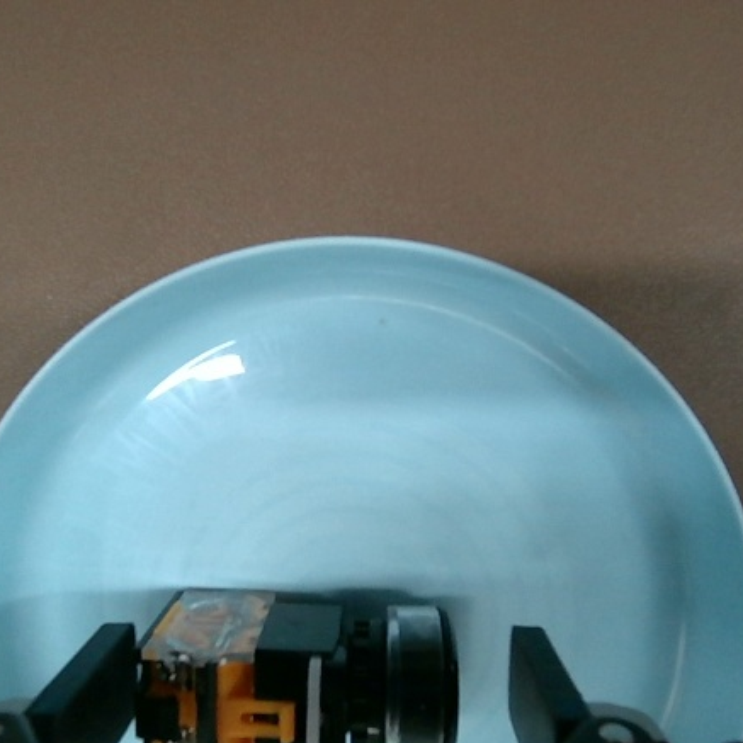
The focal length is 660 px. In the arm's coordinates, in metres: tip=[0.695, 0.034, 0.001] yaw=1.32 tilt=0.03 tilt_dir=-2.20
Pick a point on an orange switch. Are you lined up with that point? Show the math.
Orange switch: pixel (298, 691)
Where the gripper would land: (322, 664)
Error right in the image ≈ -0.002 m
Error up in the image ≈ 0.009 m (measured parallel to the ground, though from here the point appears below the landing spot)
Image right, in the arm's axes = (cos(yaw), sin(yaw)) = (cos(1.32), sin(1.32)) = (0.248, 0.969)
Image up, in the arm's axes = (-sin(yaw), cos(yaw)) = (-0.969, 0.248)
Move = error right × image right + error up × image up = -0.002 × (0.248, 0.969) + 0.009 × (-0.969, 0.248) = (-0.009, 0.000) m
Goal = tip + move = (0.695, 0.034) + (-0.009, 0.000) = (0.686, 0.034) m
Distance to move = √((-0.009)² + 0.000²) = 0.009 m
Lined up (within 0.02 m)? 0.009 < 0.02, so yes
